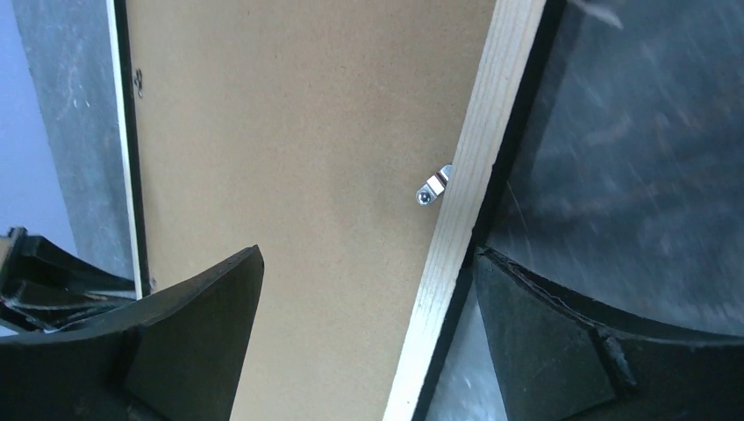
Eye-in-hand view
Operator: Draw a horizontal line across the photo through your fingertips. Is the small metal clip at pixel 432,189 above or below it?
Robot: above
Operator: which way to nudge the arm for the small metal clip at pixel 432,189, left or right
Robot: right
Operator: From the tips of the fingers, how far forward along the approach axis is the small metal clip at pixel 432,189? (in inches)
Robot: 1.2 inches
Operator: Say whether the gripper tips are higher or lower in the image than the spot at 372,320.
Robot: higher
